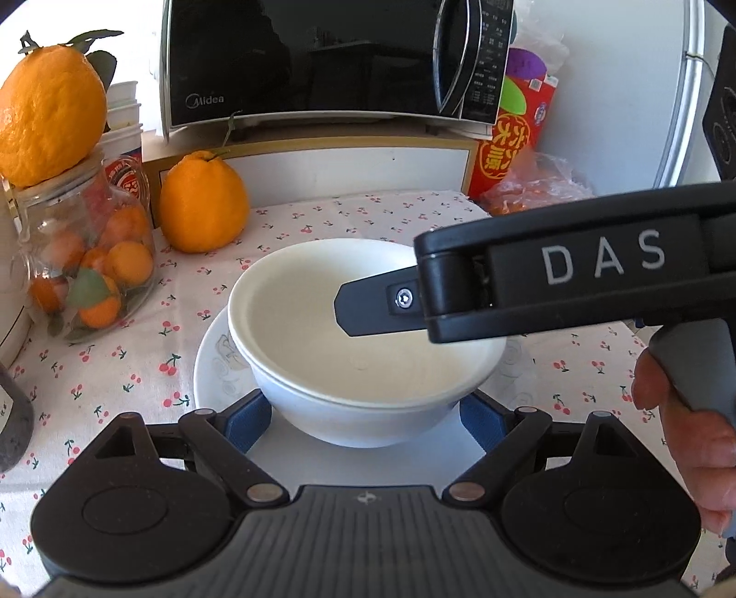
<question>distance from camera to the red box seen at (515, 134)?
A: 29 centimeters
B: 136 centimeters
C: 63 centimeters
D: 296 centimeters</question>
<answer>C</answer>
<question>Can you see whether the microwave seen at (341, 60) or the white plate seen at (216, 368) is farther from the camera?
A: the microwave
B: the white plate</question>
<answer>A</answer>
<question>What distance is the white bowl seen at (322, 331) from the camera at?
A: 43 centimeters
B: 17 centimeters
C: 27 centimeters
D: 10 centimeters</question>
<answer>B</answer>
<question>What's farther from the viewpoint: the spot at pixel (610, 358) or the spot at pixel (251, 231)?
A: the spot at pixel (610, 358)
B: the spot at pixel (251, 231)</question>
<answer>B</answer>
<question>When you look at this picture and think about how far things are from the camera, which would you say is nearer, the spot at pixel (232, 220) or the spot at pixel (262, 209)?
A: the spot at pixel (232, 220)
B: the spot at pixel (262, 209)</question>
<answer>A</answer>
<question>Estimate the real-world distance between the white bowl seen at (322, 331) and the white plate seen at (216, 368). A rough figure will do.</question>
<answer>6 centimeters</answer>
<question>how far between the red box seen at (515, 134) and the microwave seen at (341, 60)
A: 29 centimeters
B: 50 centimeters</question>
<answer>B</answer>
